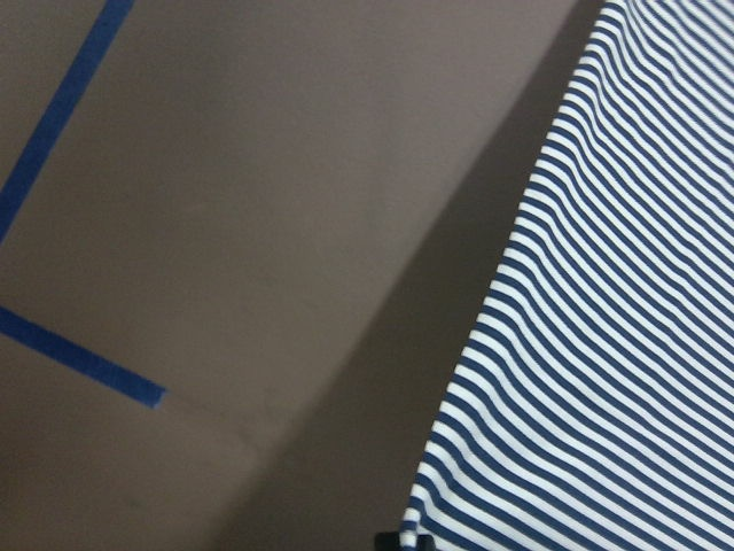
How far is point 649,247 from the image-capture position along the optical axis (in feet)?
0.74

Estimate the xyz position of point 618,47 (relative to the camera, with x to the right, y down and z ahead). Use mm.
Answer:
(107, -98, 226)

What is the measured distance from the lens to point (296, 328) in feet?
0.74

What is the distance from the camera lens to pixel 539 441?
7.78 inches

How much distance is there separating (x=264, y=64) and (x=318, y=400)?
14.3cm

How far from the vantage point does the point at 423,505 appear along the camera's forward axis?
0.17 metres

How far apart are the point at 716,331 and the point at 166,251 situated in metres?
0.24

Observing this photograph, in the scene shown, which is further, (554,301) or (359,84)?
(359,84)

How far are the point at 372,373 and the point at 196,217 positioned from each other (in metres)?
0.10

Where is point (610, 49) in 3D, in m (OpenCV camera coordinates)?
(0.103, -0.097, 0.225)

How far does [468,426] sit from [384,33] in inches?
6.39

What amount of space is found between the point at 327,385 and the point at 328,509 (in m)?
0.05

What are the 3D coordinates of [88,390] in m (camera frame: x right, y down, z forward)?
(-0.115, 0.046, 0.221)

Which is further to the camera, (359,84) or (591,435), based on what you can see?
(359,84)

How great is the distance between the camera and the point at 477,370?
182 millimetres

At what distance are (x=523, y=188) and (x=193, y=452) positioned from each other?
7.05 inches

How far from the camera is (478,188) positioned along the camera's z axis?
0.23m

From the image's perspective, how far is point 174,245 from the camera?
0.22 m

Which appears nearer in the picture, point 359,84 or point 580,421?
point 580,421

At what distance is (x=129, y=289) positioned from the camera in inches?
8.71

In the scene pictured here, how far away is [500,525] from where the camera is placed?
0.607 ft
